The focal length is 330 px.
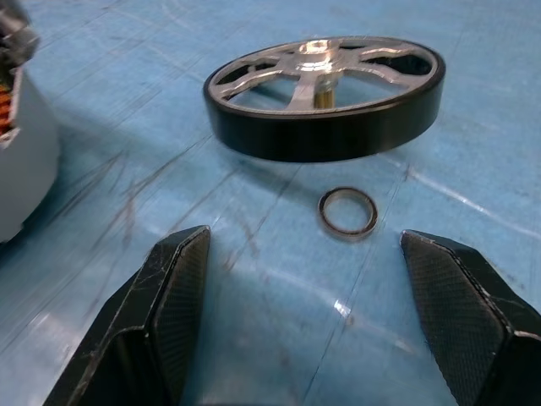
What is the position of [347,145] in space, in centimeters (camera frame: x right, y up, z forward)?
(2.3, 1.7, 9.5)

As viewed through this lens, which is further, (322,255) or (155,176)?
(155,176)

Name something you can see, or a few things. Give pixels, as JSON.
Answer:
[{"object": "small washer ring", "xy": [347, 213]}]

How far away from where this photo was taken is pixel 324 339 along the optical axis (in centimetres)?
8.8

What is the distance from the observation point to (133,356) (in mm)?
60

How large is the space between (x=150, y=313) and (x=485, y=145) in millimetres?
137

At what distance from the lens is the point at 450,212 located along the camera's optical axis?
112 millimetres

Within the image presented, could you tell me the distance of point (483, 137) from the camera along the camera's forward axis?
5.30 inches

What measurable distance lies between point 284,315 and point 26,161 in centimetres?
8.5

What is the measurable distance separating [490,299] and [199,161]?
101mm

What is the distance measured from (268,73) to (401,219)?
0.227 ft

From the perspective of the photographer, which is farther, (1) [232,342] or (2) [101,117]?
(2) [101,117]

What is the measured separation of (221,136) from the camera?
11.3 centimetres

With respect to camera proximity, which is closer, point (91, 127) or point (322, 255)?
point (322, 255)

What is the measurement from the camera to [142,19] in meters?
0.204

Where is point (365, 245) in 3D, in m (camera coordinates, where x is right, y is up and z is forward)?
(0.031, -0.013, 0.105)

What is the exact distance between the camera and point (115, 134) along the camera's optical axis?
0.454 ft

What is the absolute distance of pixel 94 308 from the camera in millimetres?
94
